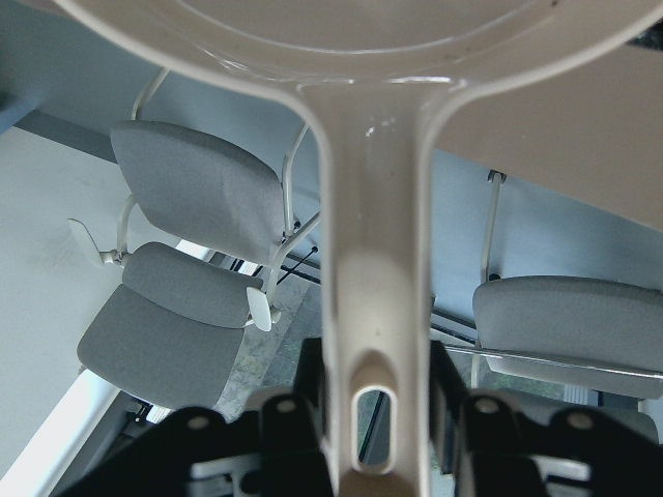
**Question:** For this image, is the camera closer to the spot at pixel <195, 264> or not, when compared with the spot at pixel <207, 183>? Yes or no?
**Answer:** No.

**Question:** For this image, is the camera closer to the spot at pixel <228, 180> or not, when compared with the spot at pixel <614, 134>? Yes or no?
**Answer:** No.

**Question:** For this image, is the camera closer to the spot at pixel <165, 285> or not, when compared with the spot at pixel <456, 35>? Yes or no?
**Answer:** No.

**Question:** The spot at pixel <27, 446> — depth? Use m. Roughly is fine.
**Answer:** 1.3 m.

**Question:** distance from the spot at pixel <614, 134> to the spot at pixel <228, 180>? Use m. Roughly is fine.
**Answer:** 1.0 m.

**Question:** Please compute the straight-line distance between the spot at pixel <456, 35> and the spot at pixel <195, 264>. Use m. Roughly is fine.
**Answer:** 1.4 m.

